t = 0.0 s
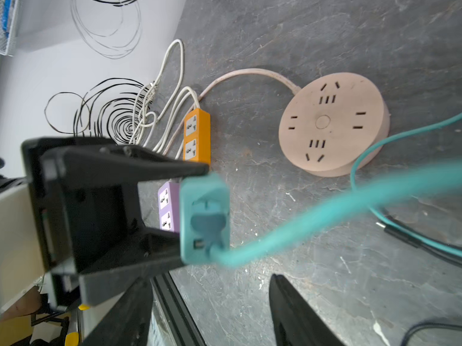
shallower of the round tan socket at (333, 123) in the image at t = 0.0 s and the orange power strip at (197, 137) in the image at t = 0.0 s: the round tan socket
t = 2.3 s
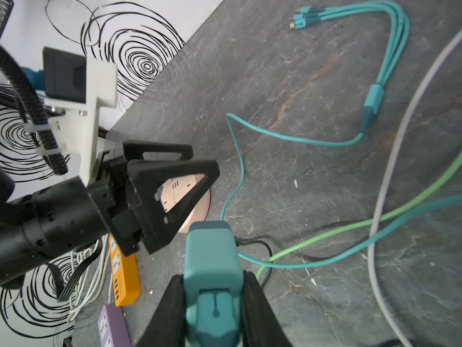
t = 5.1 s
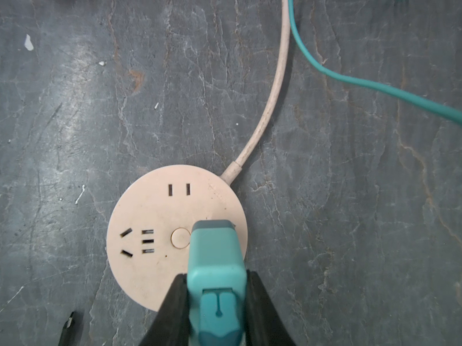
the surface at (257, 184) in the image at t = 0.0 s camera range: 11.8 inches
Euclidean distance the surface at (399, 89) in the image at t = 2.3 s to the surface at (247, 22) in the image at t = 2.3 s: 10.2 inches
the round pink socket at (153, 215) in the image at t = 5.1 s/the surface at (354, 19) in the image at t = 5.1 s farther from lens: the surface at (354, 19) in the image at t = 5.1 s
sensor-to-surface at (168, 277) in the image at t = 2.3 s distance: 12.8 inches
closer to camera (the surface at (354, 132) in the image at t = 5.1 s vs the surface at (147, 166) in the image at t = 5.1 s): the surface at (147, 166) in the image at t = 5.1 s
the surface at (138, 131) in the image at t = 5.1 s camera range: 6.2 inches
